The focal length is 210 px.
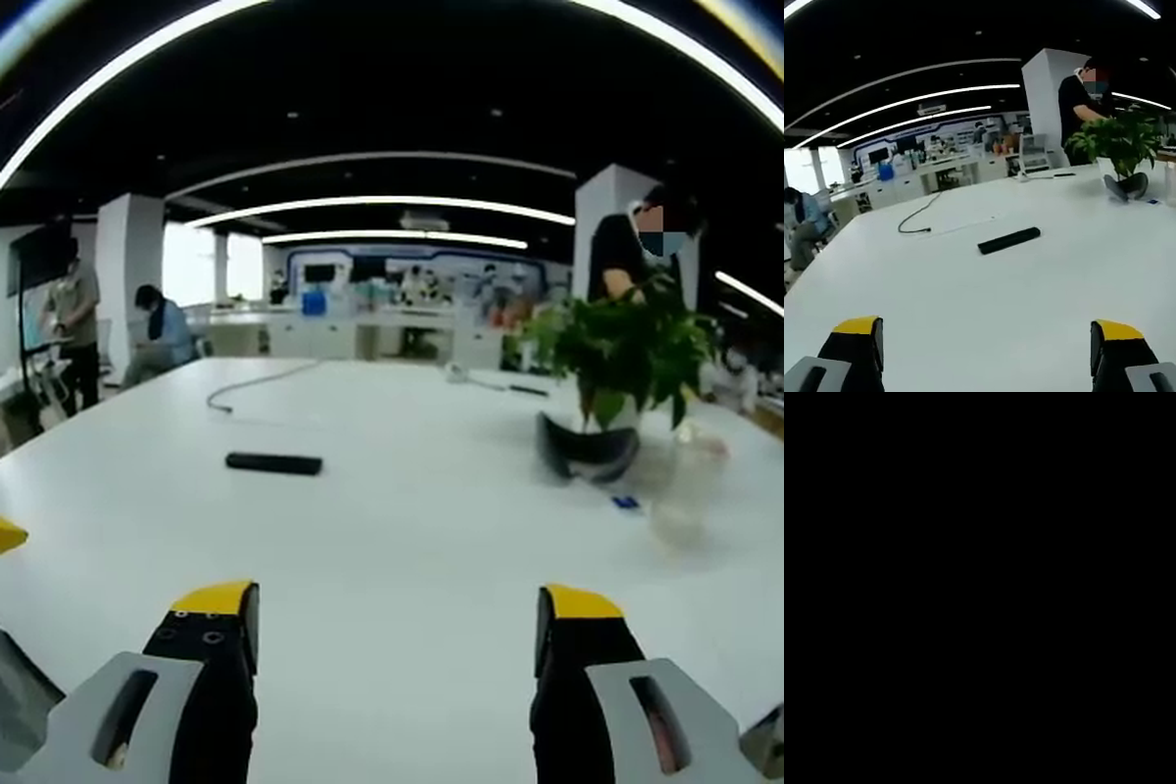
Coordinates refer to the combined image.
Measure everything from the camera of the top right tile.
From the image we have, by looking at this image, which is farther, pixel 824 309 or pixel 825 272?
pixel 825 272

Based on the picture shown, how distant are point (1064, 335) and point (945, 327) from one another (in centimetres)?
16.4

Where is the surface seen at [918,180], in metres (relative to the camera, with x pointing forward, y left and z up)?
(2.687, 0.816, 0.212)

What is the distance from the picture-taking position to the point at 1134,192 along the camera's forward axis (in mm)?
573

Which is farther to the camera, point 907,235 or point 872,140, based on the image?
point 872,140

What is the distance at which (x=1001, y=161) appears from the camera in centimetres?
289.9

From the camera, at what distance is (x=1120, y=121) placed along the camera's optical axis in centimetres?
59.1

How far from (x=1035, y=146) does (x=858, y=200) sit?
10.390 ft

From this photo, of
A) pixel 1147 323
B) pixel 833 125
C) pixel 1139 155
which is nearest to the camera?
pixel 1147 323

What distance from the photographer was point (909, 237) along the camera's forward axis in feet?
2.012

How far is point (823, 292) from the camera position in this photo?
1.190 feet

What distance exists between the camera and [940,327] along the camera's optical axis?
0.829 feet

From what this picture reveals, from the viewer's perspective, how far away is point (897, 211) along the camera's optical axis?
97.7 centimetres

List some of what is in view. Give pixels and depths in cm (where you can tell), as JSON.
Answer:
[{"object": "black cable", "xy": [914, 231]}, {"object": "large white table", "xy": [989, 318], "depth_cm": 25.8}, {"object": "slim black remote control", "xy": [1008, 239], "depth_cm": 46.7}]

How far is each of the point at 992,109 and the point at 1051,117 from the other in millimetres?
2584

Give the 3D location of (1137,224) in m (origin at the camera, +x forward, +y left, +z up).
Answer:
(0.415, -0.400, -0.060)

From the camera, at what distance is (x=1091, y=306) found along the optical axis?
0.764ft

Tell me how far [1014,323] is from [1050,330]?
0.167 ft
